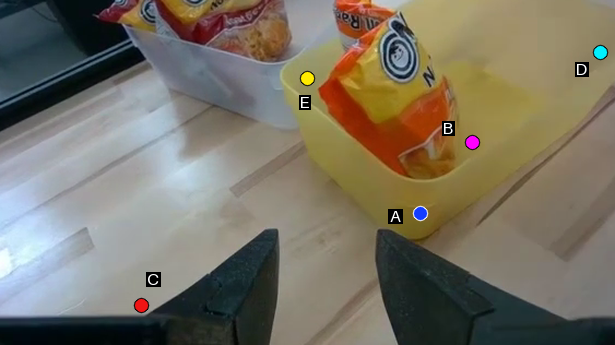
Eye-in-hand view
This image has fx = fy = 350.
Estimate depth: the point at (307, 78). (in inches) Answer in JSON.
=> {"value_in": 9.0}
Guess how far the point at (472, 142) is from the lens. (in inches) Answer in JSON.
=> {"value_in": 9.9}
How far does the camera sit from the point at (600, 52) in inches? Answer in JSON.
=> {"value_in": 9.4}
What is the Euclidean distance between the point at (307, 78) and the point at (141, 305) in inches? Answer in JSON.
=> {"value_in": 6.8}
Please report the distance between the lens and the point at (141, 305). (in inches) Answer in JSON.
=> {"value_in": 8.0}
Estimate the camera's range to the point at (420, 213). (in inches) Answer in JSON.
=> {"value_in": 7.0}
